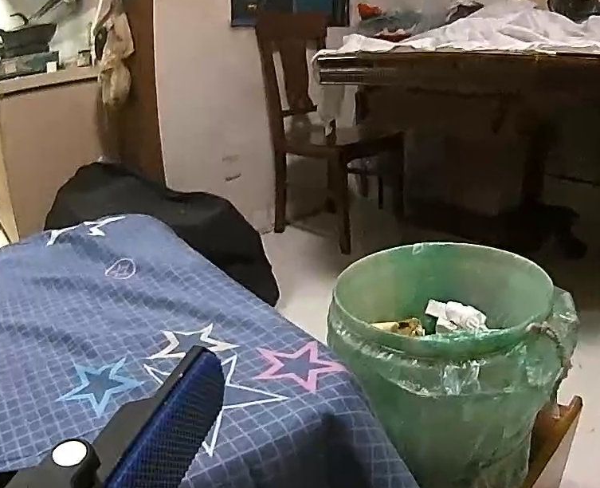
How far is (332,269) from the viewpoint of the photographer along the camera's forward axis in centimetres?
170.5

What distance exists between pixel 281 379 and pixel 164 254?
0.893ft

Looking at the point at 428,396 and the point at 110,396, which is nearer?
the point at 110,396

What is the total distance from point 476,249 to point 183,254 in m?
0.352

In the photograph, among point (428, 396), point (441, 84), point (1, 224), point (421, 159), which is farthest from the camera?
point (1, 224)

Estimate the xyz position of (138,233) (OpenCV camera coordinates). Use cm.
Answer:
(-21.7, -1.1, 62.7)

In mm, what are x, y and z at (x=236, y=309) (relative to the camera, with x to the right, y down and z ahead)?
(-58, 58, 436)

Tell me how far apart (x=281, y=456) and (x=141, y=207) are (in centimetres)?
135.9

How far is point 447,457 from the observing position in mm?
421

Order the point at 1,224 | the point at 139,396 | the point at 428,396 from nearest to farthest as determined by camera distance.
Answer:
the point at 139,396, the point at 428,396, the point at 1,224

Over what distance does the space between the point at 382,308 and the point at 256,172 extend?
1.514 m

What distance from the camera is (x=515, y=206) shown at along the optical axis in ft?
4.439

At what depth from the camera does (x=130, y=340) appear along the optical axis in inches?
15.48

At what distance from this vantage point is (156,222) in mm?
671

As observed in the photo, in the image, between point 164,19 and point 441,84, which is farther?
point 164,19

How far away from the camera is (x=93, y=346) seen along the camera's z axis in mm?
387

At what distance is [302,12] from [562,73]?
144.1cm

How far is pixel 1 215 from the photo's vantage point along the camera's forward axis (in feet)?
6.863

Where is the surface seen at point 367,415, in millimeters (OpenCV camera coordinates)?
(43, 121, 330)

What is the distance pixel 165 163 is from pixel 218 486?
158.7 centimetres

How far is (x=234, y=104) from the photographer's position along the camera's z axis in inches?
73.99

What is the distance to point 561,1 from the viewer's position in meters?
1.460

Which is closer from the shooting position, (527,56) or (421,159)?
(527,56)
